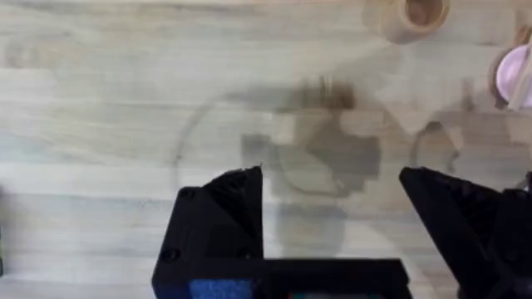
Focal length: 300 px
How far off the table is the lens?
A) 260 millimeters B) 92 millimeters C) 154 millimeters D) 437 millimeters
D
